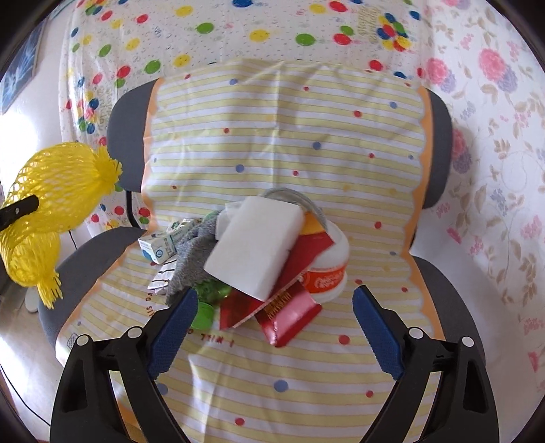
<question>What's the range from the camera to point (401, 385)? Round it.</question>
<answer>4 centimeters</answer>
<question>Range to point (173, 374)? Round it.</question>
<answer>18 centimeters</answer>
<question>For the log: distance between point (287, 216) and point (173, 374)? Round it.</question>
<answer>22 centimeters</answer>
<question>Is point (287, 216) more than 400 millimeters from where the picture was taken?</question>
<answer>no</answer>
